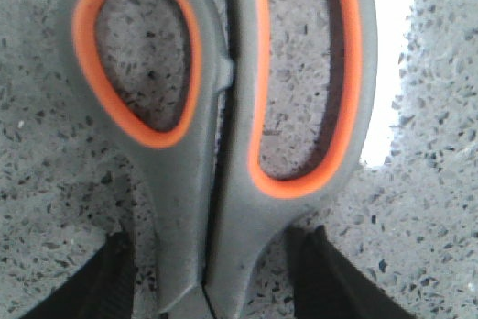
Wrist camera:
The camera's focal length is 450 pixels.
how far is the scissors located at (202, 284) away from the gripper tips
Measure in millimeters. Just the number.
9
